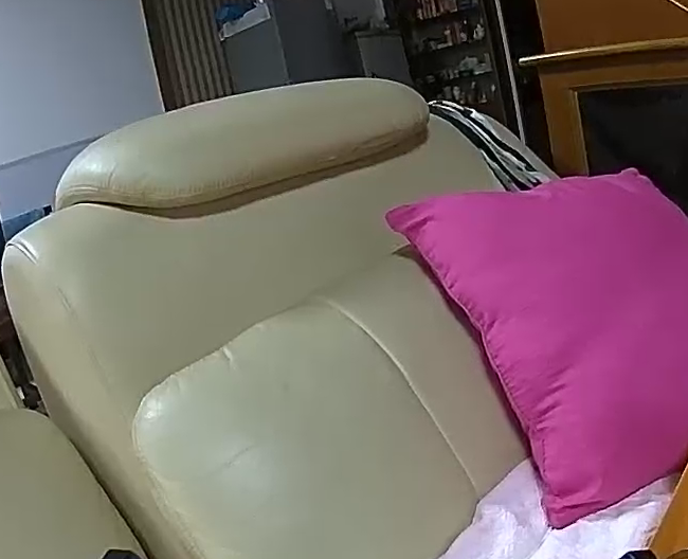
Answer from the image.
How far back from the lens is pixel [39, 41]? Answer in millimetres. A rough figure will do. Roughly 3646 millimetres from the viewpoint.
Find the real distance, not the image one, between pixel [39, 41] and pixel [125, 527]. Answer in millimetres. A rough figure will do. Roughly 3939 millimetres in a straight line.
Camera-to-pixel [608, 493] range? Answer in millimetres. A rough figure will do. 538 millimetres.
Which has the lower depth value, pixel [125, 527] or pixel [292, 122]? The closer one is pixel [125, 527].
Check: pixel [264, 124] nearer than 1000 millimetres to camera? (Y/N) Y
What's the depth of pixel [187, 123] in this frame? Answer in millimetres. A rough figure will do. The camera is 696 millimetres from pixel [187, 123].
